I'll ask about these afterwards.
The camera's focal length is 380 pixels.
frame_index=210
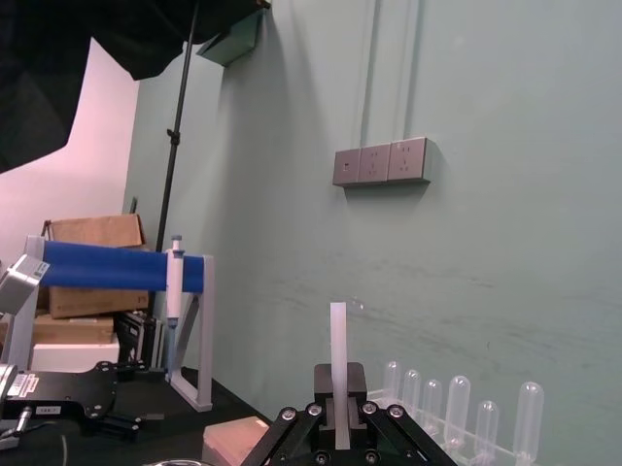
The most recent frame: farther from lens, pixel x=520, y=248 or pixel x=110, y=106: pixel x=110, y=106
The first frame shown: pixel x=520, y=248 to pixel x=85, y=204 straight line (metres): 2.57
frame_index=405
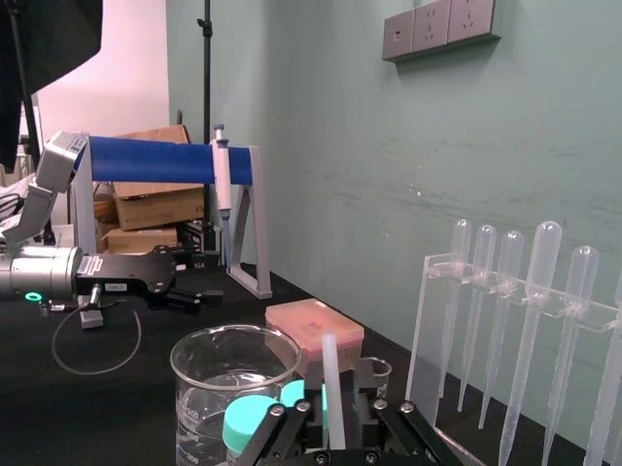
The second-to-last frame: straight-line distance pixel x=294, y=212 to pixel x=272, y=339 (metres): 0.39
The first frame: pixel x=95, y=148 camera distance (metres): 2.46
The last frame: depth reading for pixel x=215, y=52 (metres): 1.80
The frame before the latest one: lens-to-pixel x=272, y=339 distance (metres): 1.14
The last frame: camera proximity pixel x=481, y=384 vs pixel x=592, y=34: pixel x=592, y=34
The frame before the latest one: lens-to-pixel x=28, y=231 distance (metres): 2.26
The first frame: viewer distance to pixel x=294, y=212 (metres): 1.15
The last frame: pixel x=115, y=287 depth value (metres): 0.40
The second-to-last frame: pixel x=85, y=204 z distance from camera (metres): 2.44
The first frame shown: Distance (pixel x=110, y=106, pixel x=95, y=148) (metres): 0.31
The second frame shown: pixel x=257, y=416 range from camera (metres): 0.21
